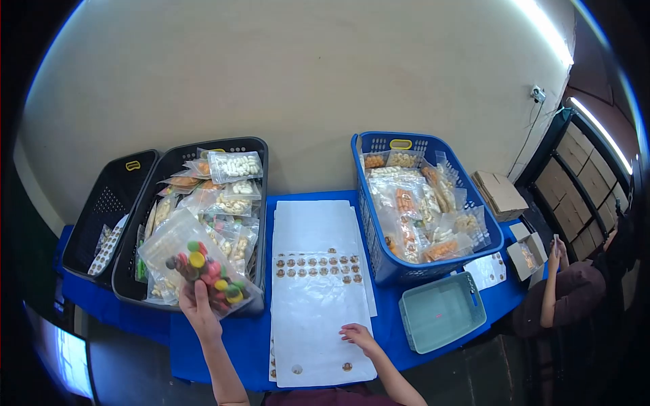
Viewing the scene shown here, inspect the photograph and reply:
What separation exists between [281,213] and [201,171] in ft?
1.359

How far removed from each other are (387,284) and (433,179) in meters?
0.481

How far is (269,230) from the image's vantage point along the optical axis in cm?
82.3

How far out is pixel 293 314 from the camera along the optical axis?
2.010ft

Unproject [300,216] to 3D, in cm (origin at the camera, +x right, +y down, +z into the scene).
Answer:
(-11.9, 4.3, 87.4)

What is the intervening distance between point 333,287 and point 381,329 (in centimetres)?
22.5

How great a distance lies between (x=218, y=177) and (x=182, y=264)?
0.372 meters

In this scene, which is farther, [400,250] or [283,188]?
[283,188]

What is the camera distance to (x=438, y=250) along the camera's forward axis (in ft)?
1.834

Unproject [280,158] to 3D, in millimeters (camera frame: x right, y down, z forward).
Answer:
(-195, -192, 815)

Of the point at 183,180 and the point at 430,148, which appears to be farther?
the point at 430,148

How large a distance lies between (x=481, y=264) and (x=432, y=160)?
57.1 centimetres

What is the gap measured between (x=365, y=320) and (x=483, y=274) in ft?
2.059

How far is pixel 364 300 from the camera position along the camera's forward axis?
25.99 inches

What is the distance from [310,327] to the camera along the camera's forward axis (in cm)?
59.1

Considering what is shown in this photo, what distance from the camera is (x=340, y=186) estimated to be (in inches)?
35.65

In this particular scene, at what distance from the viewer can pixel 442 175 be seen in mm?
761

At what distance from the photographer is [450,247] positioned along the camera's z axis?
21.59 inches

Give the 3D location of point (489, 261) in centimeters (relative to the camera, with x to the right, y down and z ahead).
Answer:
(82.5, 28.2, 79.9)

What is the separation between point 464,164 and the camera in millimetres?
1853

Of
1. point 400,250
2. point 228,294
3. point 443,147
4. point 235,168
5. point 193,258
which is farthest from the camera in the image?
point 443,147

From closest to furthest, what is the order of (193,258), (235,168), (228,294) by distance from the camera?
(193,258)
(228,294)
(235,168)

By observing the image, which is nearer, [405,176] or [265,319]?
[265,319]
